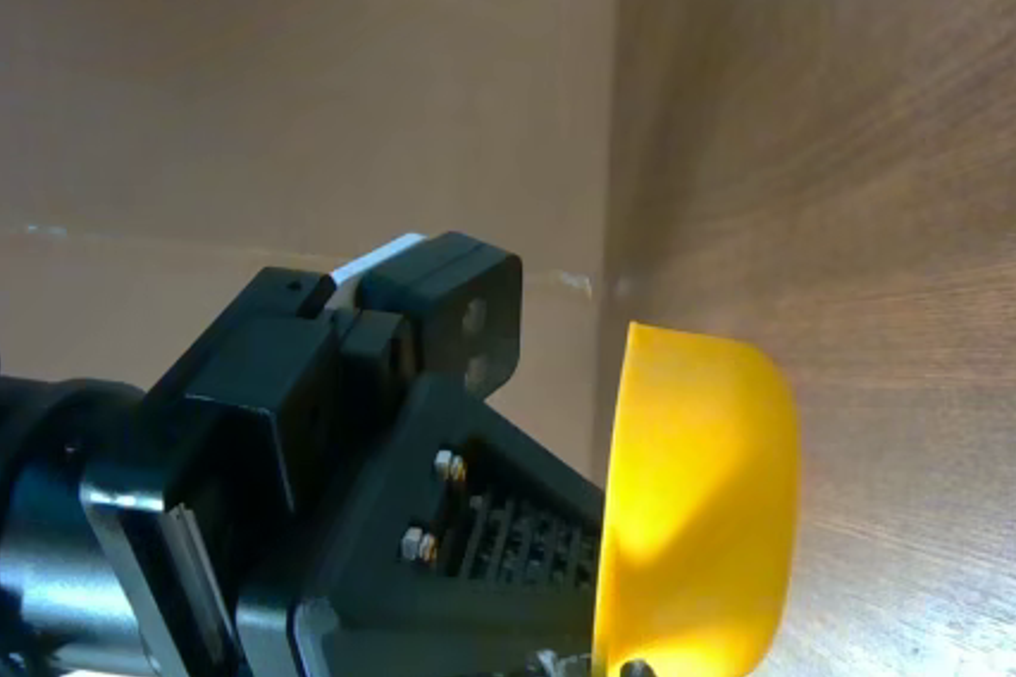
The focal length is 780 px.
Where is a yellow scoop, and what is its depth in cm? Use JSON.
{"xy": [697, 547], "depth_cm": 11.0}
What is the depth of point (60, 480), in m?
0.135
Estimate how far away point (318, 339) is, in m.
0.134
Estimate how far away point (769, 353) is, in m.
0.457
